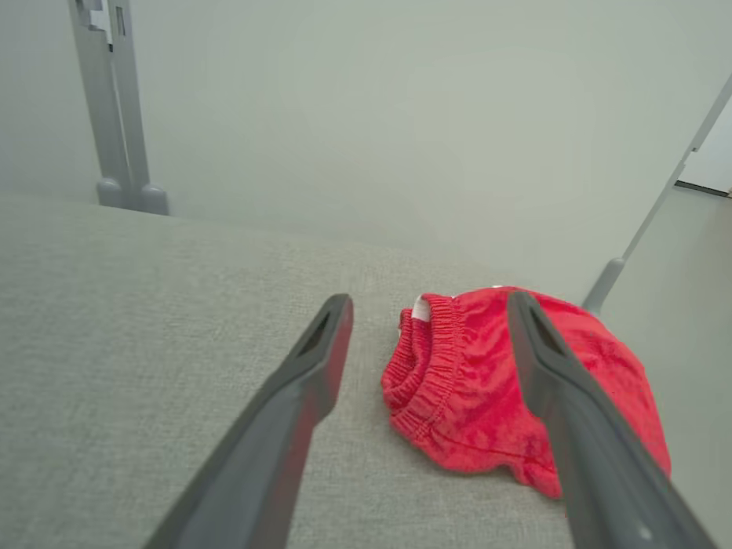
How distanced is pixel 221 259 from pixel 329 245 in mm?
105

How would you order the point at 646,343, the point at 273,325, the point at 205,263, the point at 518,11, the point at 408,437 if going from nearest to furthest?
the point at 408,437 → the point at 273,325 → the point at 205,263 → the point at 518,11 → the point at 646,343

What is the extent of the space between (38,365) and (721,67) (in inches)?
38.26

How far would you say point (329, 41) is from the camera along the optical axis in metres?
0.580

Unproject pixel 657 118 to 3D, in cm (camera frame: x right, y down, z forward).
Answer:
(53.2, -28.8, 64.0)

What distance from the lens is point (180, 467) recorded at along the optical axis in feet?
0.659

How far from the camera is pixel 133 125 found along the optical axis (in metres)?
0.654

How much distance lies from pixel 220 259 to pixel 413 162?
0.441 m

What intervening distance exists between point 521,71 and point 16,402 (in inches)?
27.71

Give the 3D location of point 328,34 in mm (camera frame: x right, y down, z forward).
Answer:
(-55, -355, 575)

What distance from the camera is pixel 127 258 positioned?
1.062 feet

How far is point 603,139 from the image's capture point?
664 mm

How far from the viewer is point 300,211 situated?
0.743 metres

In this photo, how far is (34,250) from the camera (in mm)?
312

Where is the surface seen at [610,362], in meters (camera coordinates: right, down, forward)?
(0.175, 0.064, 0.260)

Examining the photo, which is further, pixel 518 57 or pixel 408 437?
pixel 518 57

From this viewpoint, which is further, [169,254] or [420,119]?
[420,119]

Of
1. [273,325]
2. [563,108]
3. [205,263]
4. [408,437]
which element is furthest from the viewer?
[563,108]

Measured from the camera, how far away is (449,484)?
215mm

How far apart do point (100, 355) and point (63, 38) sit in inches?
23.01

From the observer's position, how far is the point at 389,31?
1.876 feet

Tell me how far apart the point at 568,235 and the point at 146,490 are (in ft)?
2.683
